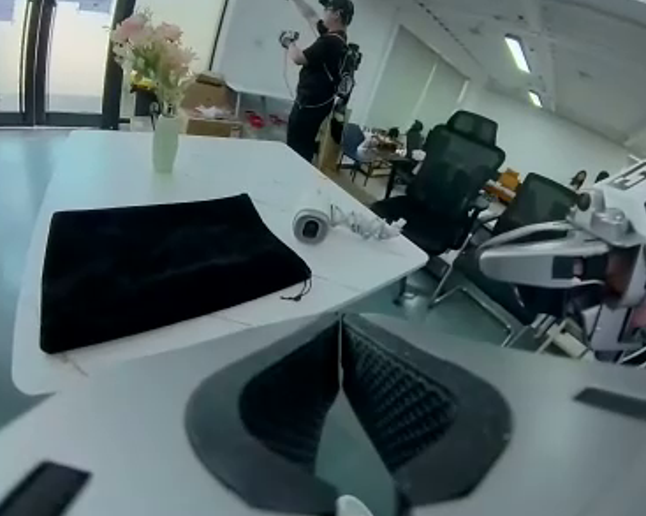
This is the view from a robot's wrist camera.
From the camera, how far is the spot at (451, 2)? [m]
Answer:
Roughly 2.18 m.
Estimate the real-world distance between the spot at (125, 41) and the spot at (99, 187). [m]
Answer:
Roughly 0.27 m.
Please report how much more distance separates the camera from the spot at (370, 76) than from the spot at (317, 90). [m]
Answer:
Roughly 1.55 m.
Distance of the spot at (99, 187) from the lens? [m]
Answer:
Roughly 0.42 m.
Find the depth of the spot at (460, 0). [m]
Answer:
Roughly 2.03 m.
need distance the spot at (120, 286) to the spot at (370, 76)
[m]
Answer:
Roughly 4.05 m.
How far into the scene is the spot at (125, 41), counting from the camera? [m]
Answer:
Roughly 0.30 m.
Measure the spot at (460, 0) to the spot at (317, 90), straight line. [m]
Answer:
Roughly 2.62 m.
